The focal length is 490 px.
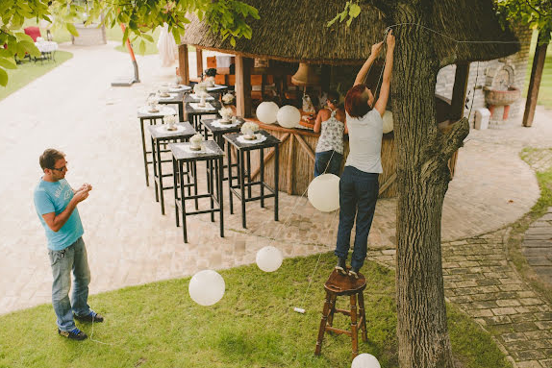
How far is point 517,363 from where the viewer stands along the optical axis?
484cm

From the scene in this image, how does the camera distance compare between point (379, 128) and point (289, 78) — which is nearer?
point (379, 128)

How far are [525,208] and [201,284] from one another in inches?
252

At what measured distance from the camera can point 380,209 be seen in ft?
27.4

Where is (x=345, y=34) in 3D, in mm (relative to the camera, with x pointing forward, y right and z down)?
(7329, 1051, -2262)

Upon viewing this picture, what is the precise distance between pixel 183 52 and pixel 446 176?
901cm

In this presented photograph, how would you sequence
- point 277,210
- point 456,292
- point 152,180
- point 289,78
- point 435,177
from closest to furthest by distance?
1. point 435,177
2. point 456,292
3. point 277,210
4. point 152,180
5. point 289,78

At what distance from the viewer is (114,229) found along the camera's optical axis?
7.60 m

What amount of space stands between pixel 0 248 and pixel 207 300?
391 centimetres

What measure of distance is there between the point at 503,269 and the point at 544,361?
6.12ft

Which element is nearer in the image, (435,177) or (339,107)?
(435,177)

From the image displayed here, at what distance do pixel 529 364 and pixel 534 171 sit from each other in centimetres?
664

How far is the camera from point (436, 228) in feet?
14.4

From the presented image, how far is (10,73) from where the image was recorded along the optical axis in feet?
65.4

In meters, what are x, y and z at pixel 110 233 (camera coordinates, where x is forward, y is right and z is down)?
(7.48, -2.54, 0.75)

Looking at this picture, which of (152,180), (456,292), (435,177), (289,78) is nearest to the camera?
(435,177)

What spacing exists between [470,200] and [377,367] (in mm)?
5370

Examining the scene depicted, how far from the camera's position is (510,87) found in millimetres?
13391

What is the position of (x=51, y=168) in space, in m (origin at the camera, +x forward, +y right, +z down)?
(4.56, -2.10, -0.14)

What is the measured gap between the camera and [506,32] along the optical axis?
8656mm

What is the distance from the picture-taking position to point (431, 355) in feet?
14.9

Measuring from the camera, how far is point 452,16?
7.62 m

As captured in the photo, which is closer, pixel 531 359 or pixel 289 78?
pixel 531 359
